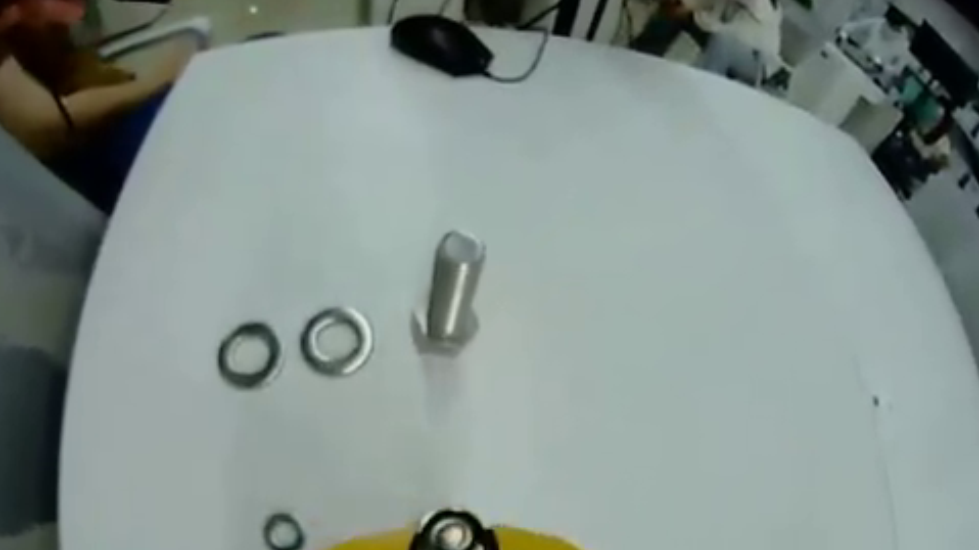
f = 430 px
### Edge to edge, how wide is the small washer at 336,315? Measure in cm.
3.6

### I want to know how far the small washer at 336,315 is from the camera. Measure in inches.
8.6

